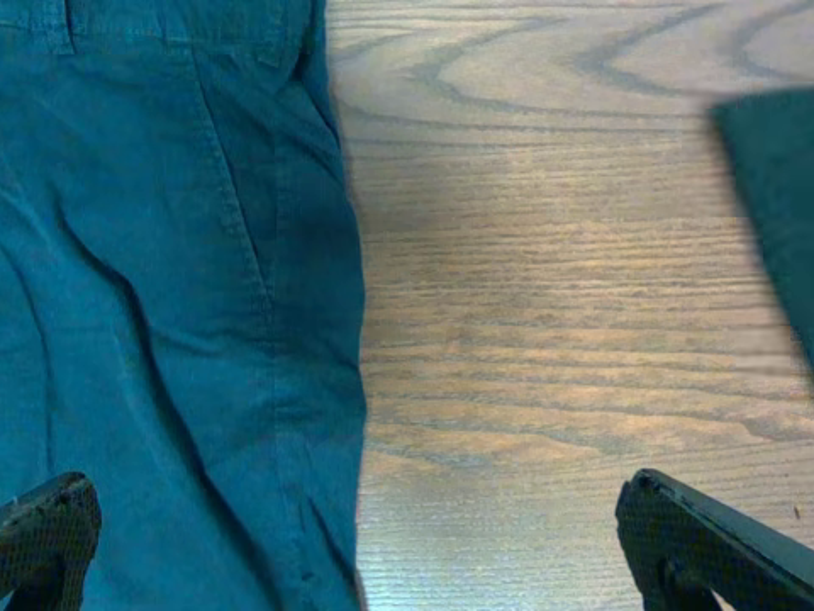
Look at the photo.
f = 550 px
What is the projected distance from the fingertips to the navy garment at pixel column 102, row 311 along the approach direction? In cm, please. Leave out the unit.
16.3
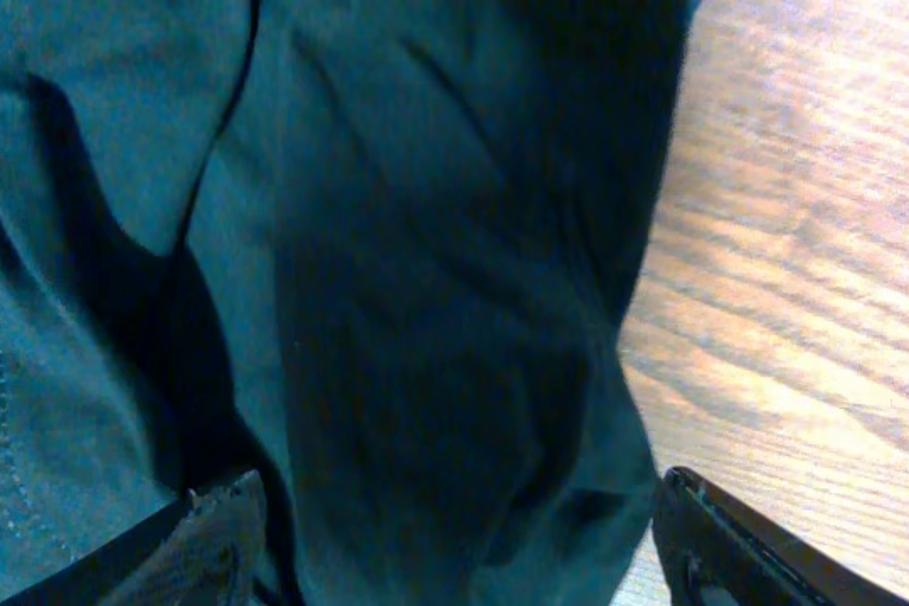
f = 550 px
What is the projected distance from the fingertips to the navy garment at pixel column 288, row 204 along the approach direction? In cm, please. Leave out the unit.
7.8
